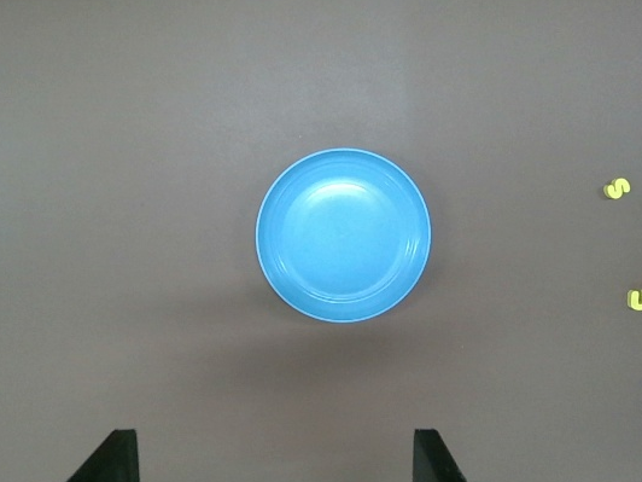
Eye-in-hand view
Along the viewing direction, how far away is the point at column 70, row 103 (cm)? Roughly is fine.

The camera is 53 centimetres from the point at column 70, row 103.

Less than 33 centimetres from the camera: is that where the point at column 402, row 433 is? (Y/N)

N

What's the camera depth reading for the point at column 344, row 129 (cm)? Roughly is fine.

It's about 54 centimetres away.

What's the range from the camera to the point at column 555, row 470 (cm)? Roughly is fine.

Its depth is about 59 centimetres.

Give me the direct distance from the point at column 555, row 470 to the point at column 379, row 65. Report lengths in cm. Roughly is fine.

Roughly 54 centimetres.

Compute the depth of the point at column 244, row 456 in camera coordinates. Report lengths in cm. Roughly is fine.

That's 58 centimetres.

